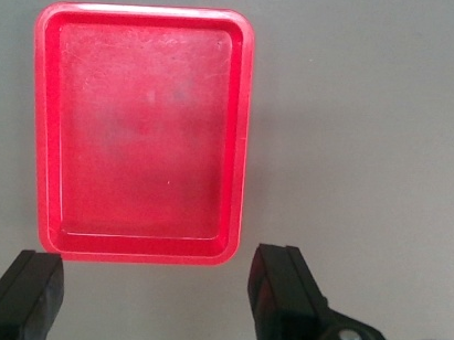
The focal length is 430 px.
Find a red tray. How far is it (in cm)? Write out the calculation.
Pixel: (144, 86)
Endpoints: (133, 261), (145, 7)
Apparent size = √((145 − 133)² + (261 − 7)²) = 254 px
Physical size ≈ 33.0 cm
Distance = focal length × physical size ÷ apparent size = 430 × 33.0 ÷ 254 = 55.9 cm
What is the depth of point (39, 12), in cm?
53.5
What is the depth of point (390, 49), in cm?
54.8
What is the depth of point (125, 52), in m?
0.543
